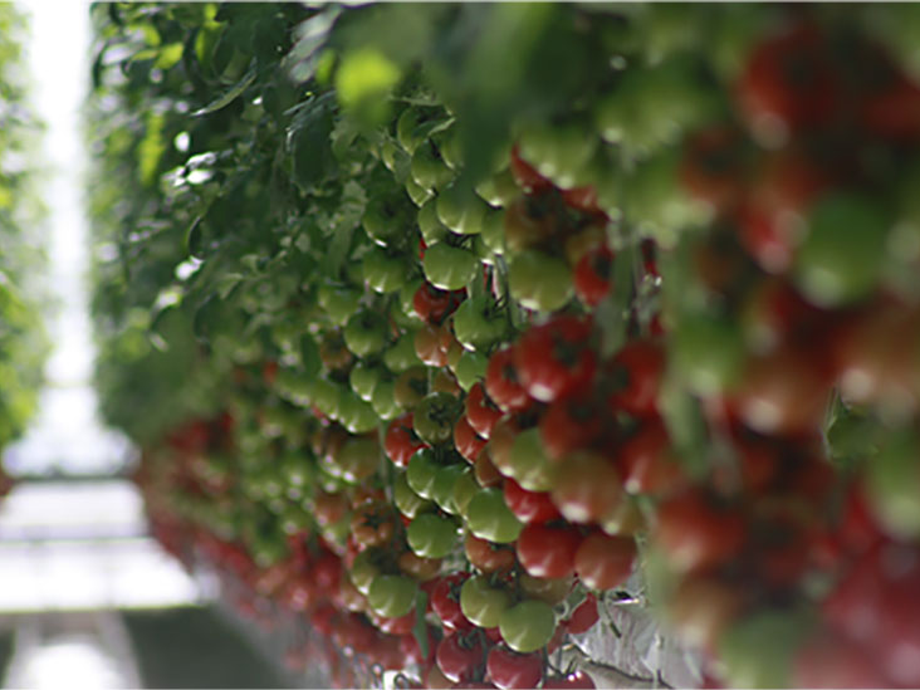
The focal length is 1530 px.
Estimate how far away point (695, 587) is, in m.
0.779
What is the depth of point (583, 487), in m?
0.910
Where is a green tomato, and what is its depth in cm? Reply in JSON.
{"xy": [842, 250], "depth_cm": 68.6}
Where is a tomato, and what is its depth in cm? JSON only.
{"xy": [789, 82], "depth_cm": 70.1}
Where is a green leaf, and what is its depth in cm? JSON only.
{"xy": [230, 93], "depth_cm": 128.0}
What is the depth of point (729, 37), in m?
0.735
